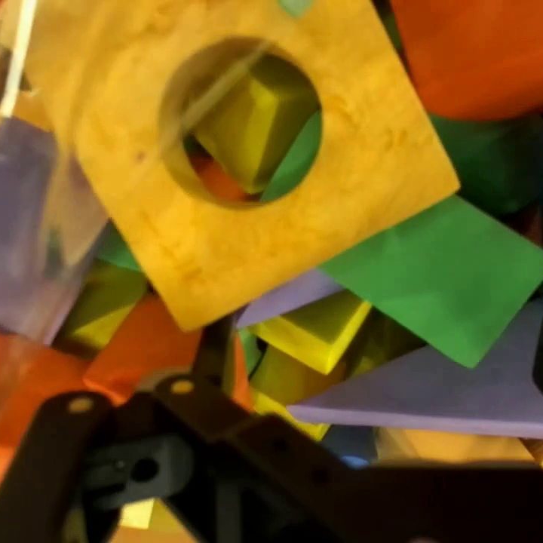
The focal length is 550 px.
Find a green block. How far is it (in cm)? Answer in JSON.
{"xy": [448, 272], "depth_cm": 14.7}
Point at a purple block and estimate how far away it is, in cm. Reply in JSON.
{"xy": [421, 393], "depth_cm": 19.3}
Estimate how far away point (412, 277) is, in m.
0.149
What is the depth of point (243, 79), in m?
0.134
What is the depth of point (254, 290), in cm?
13.9
